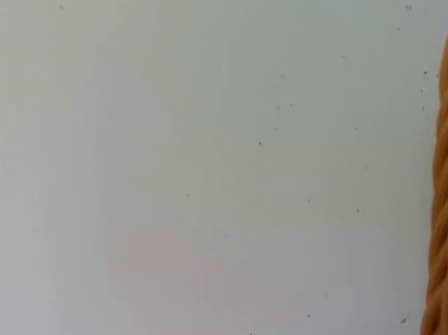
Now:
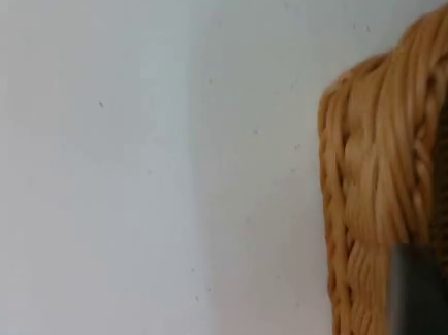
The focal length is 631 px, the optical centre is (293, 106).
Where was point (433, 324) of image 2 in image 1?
on the gripper
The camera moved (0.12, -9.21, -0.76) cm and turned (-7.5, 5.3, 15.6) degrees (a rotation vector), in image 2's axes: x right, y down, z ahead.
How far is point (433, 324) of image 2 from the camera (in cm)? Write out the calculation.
Same point in image 1: it moves with the camera, so can't triangulate
Estimated depth ≈ 8.7 cm
